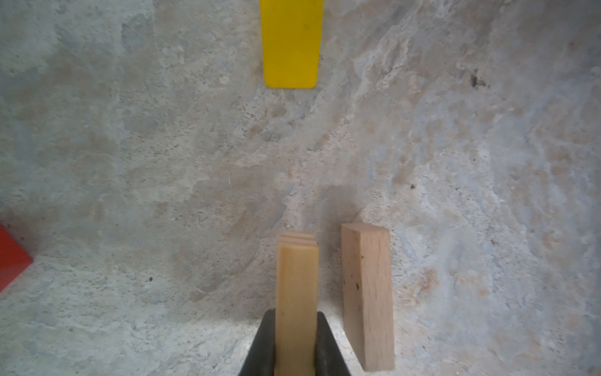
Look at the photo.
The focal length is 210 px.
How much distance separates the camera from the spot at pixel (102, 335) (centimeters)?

11.6 cm

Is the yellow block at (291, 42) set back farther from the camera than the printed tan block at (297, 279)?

yes

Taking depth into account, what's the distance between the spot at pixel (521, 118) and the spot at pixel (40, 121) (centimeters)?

27.6 cm

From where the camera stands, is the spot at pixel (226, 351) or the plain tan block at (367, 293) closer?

the plain tan block at (367, 293)

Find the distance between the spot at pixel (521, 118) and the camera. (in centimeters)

12.7 cm

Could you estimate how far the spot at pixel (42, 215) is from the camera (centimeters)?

11.5 cm

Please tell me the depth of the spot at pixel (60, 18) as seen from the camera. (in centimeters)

11.5 cm

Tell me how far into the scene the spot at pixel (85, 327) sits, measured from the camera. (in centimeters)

11.6 cm

